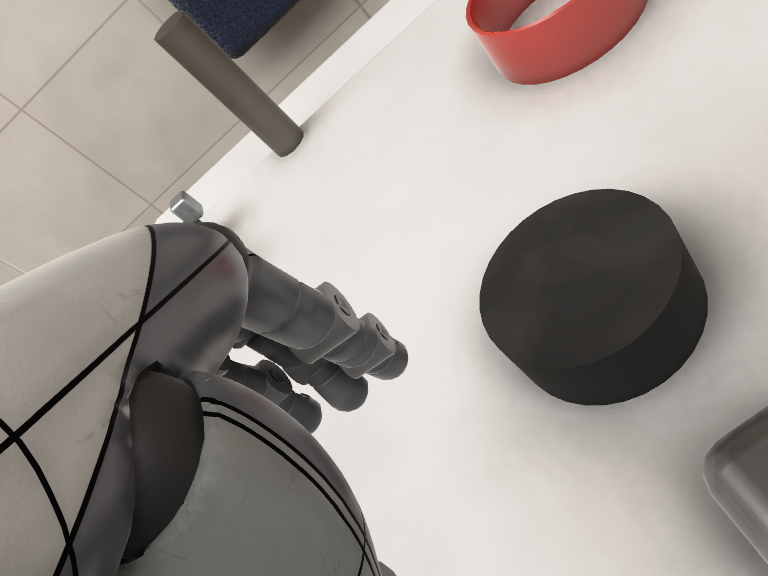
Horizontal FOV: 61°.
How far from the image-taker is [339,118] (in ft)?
1.72

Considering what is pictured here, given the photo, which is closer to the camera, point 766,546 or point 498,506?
point 766,546

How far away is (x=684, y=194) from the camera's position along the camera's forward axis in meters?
0.29

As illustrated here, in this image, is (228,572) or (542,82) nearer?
(228,572)

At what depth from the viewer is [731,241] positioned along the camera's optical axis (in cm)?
26.9

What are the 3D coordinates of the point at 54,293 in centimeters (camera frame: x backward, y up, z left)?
(-8.5, -0.1, 4.3)

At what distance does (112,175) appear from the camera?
1.34 metres

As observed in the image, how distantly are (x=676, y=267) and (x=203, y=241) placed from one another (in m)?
0.18

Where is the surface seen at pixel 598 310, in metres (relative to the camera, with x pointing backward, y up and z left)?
(-0.248, -0.008, -0.081)

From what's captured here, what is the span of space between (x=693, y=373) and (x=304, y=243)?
0.28 metres

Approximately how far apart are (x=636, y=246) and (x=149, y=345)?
210 millimetres

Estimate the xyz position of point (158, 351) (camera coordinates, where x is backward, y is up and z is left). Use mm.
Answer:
(-90, -9, 31)

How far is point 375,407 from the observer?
1.110ft

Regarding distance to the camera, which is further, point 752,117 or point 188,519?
point 752,117

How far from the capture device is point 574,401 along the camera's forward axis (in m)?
0.27

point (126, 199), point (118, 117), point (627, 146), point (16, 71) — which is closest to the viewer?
point (627, 146)

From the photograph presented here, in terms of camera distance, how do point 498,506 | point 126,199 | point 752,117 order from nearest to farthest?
1. point 498,506
2. point 752,117
3. point 126,199

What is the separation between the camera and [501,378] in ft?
0.99

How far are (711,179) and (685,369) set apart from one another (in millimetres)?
92

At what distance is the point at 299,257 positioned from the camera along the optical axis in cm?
45.4

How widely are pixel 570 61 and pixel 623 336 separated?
20.5cm

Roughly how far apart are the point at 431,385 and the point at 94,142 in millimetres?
1184

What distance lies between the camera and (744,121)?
295 millimetres
